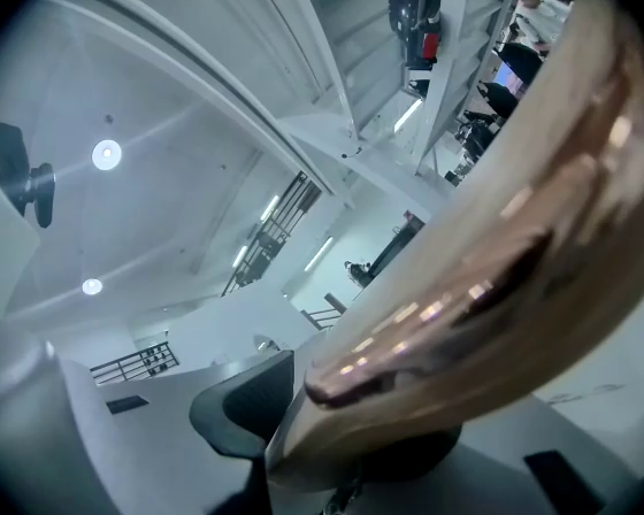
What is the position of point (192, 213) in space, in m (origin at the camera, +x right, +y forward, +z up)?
(-4.109, 4.768, 1.428)

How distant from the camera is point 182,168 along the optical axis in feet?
12.088

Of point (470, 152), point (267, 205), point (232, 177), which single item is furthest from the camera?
point (267, 205)

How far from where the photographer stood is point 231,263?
768.1 centimetres

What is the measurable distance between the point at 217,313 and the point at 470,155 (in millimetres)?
3948

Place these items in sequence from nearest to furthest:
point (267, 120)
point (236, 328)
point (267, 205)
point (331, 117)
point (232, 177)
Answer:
point (331, 117), point (267, 120), point (236, 328), point (232, 177), point (267, 205)

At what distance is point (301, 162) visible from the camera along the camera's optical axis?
2444 mm

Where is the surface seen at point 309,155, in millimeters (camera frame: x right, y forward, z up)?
(-159, 2027, 1287)

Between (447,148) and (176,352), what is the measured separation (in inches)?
386.38

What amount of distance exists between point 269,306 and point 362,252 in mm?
2781

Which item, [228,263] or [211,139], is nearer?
[211,139]

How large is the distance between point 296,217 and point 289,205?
1.333 feet

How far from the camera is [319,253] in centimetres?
476.3

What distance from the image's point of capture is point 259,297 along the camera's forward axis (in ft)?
8.704

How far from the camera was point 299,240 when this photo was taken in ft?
13.941

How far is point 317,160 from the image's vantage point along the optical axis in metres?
2.207

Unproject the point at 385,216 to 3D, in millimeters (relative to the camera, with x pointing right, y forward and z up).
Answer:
(1648, 4284, 1070)

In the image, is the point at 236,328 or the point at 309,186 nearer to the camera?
the point at 236,328

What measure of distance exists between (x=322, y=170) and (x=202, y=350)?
4060 mm

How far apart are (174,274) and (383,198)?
7.425 metres

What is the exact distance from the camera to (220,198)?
5.286 m

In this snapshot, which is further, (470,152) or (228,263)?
(228,263)

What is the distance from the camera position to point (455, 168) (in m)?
4.356
